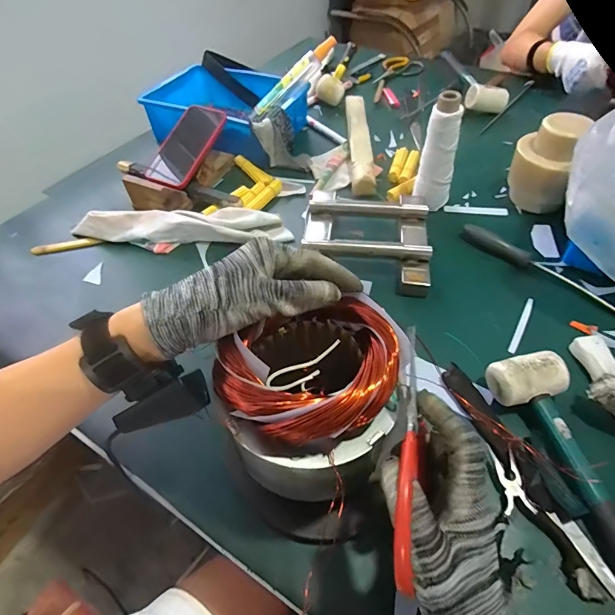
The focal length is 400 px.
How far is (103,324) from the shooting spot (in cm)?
27.2

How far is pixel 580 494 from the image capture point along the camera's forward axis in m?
0.355

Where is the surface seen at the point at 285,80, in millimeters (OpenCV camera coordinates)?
(-42, -433, 755)

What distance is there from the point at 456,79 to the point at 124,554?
4.718 ft

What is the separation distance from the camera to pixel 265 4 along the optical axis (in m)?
1.417

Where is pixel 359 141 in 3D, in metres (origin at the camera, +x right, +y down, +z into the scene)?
(0.095, -0.306, 0.727)

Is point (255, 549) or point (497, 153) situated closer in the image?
point (255, 549)

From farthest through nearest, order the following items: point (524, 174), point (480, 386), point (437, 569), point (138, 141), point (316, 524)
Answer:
point (138, 141)
point (524, 174)
point (480, 386)
point (316, 524)
point (437, 569)

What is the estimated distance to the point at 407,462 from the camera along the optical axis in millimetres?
244

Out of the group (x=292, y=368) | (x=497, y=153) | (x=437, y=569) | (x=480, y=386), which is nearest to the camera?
(x=437, y=569)

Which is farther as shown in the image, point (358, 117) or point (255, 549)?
point (358, 117)

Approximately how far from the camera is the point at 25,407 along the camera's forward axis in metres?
0.276

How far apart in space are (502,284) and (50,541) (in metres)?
1.219

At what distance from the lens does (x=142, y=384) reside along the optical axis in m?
0.294

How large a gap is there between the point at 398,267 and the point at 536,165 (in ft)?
0.881

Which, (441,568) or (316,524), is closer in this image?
(441,568)

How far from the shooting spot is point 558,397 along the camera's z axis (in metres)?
0.445

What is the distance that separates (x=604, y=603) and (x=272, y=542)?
0.274 meters

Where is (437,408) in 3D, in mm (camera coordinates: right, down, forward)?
(86, 67, 260)

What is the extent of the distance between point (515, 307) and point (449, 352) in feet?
0.383

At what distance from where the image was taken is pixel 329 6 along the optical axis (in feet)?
5.301

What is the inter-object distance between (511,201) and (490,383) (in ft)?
1.182

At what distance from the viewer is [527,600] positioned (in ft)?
1.071
